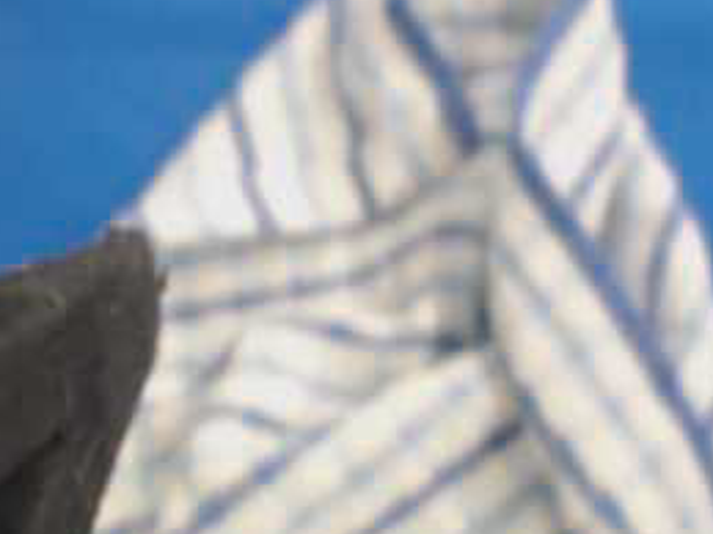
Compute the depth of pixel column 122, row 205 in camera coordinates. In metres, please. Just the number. 0.416
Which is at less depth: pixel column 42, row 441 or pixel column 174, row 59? pixel column 42, row 441
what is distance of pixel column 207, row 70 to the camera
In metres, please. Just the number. 0.431
